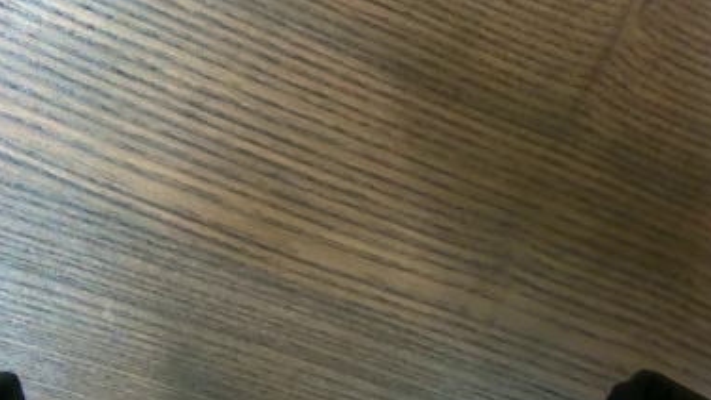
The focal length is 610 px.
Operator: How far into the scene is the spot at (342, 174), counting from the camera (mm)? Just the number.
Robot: 134
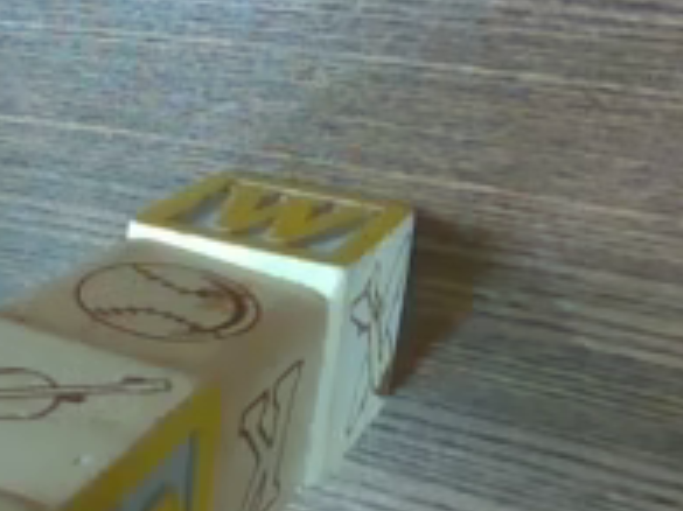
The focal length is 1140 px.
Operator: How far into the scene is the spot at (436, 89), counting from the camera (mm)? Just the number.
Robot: 156
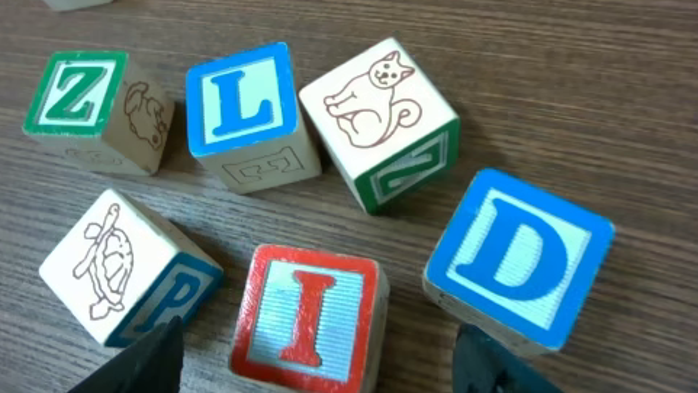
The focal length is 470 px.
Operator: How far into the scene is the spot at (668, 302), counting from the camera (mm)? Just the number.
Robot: 123
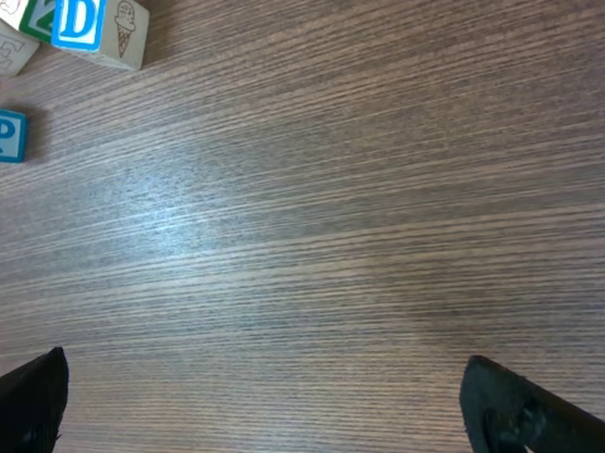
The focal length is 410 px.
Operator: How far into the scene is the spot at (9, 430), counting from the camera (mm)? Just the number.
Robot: 70
